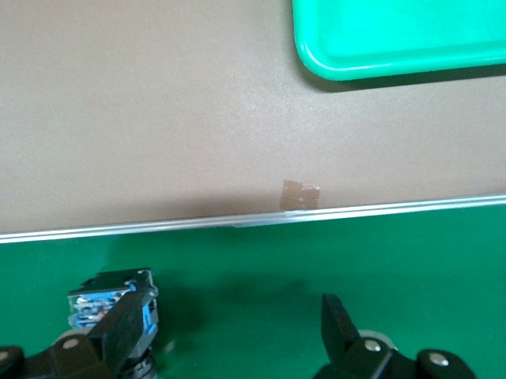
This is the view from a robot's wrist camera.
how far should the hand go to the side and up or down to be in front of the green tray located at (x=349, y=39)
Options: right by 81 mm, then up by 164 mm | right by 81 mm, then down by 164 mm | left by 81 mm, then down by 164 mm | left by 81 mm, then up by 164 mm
right by 81 mm, then up by 164 mm
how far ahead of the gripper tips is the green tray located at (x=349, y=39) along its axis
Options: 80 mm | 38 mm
80 mm
